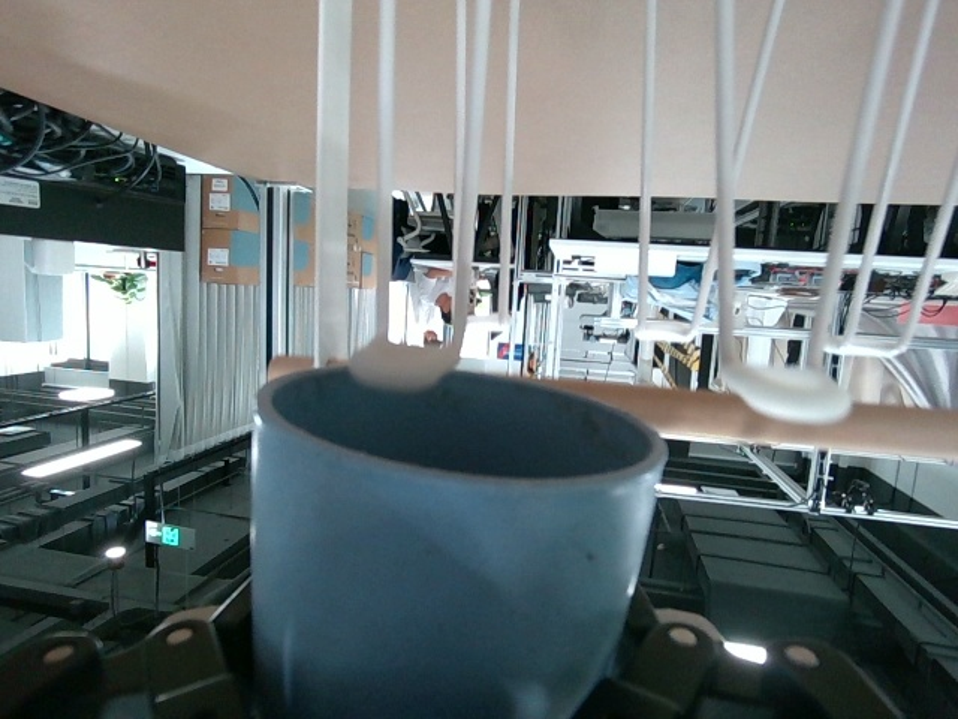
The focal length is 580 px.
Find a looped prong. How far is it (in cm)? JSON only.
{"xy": [786, 393], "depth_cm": 10.8}
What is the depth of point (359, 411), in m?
0.13
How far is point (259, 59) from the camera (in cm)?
37.5
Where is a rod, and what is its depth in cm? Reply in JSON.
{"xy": [868, 427], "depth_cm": 15.2}
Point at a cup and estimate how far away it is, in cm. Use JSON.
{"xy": [451, 556], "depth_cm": 7.8}
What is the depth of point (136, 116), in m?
0.53
